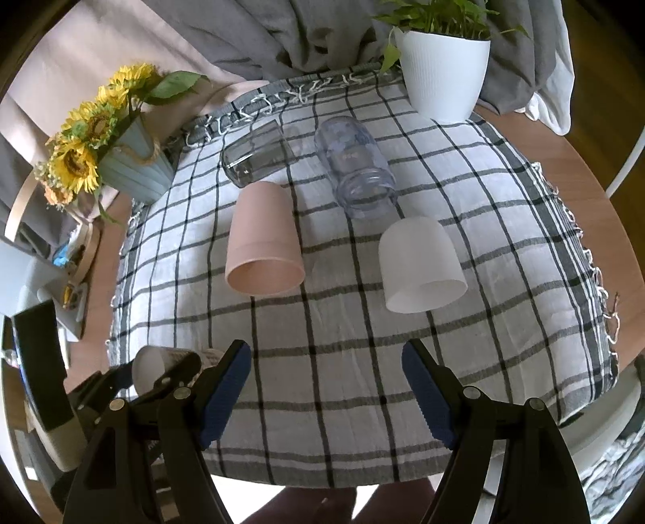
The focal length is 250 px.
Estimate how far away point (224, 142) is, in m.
0.404
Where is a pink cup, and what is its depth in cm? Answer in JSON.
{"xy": [263, 257], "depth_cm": 19.6}
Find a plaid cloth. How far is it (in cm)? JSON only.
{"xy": [327, 410], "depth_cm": 20.1}
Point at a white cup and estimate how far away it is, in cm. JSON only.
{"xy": [422, 273], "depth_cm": 16.6}
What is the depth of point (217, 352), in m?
0.241
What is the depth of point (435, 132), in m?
0.295
